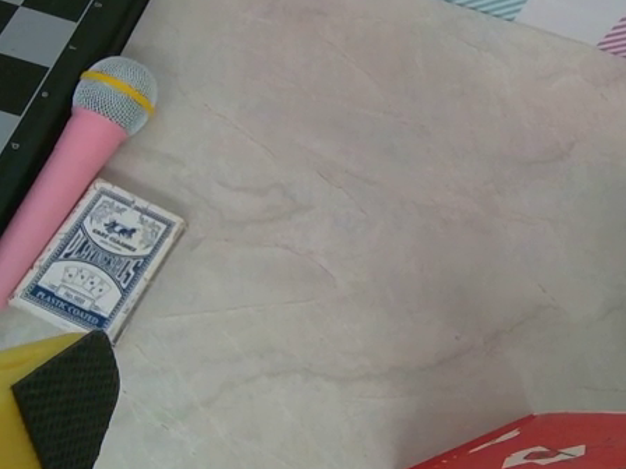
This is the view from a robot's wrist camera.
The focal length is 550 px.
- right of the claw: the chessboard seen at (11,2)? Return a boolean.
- false
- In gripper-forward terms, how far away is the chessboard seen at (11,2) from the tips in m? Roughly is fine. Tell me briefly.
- Estimated 0.32 metres.
